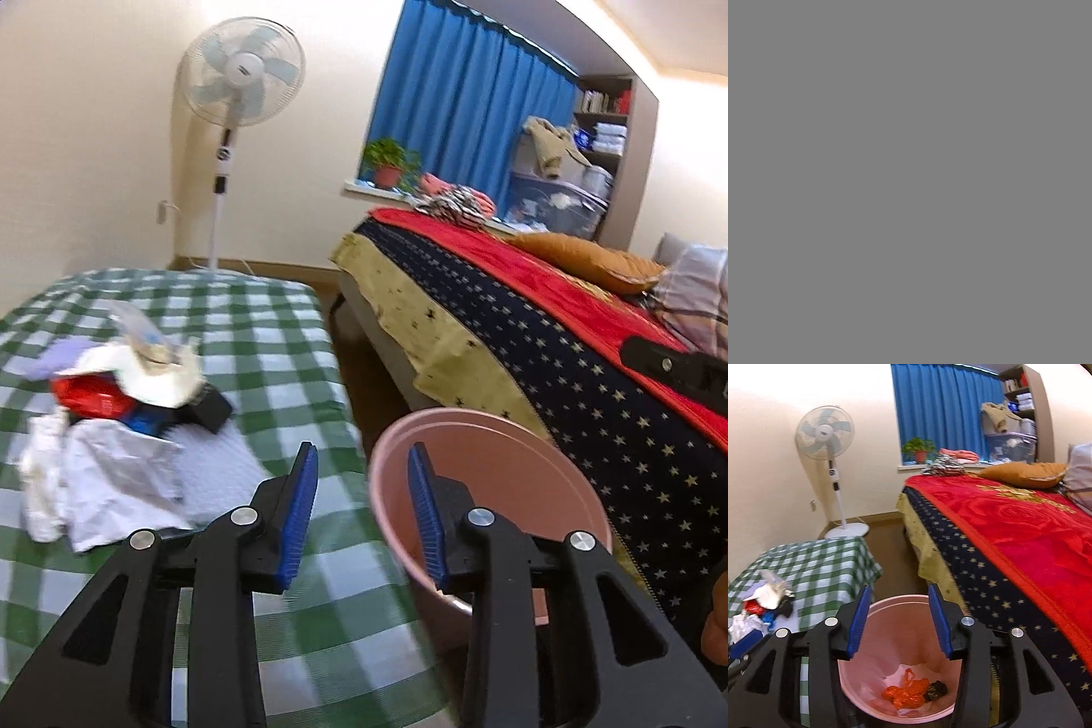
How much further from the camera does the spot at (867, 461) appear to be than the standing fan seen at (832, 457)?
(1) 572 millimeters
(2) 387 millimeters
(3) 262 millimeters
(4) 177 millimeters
3
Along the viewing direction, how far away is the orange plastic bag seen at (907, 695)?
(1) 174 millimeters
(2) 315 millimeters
2
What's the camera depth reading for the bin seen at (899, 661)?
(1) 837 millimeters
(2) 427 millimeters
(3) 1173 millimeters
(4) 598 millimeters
2
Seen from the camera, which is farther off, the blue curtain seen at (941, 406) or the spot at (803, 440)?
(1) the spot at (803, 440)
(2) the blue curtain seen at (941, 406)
2
